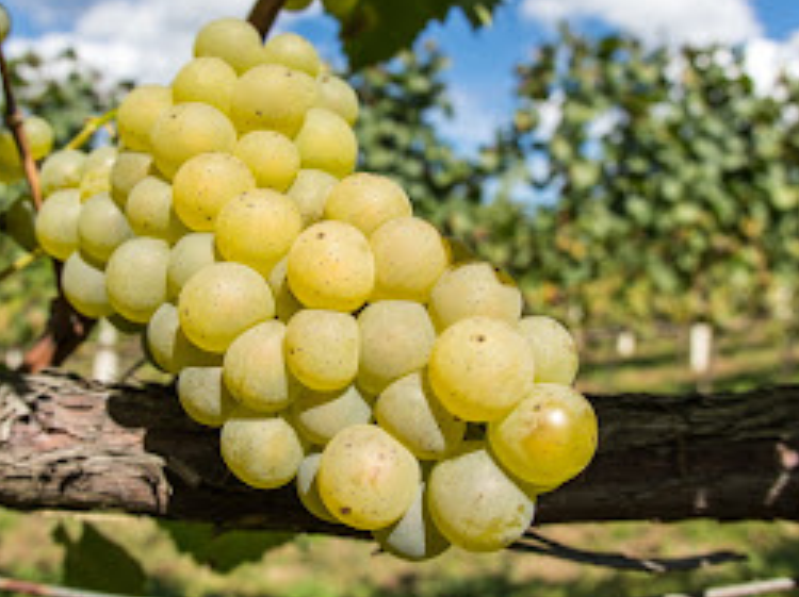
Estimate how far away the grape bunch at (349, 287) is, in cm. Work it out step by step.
Endpoints: (124, 98), (516, 541)
Physical size ~ 10.6 cm
Apparent size = sqrt((516 - 124)**2 + (541 - 98)**2) = 592 px
Focal length ~ 1040 px
Depth = focal length * physical size / apparent size = 1040 * 10.6 / 592 = 18.6 cm
